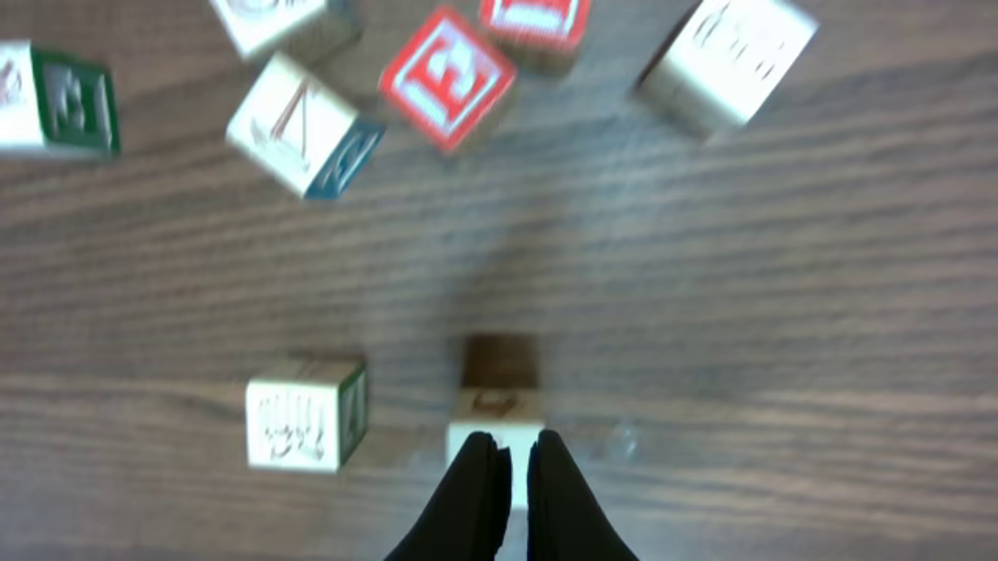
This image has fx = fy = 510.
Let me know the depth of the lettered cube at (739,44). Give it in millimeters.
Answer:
Approx. 136 mm.
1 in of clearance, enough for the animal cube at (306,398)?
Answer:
No.
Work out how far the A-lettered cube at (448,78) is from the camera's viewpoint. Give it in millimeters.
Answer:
Approx. 143 mm.
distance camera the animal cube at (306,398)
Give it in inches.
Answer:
Approx. 6.4 in.
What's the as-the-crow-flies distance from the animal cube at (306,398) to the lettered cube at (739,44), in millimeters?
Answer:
Approx. 164 mm.
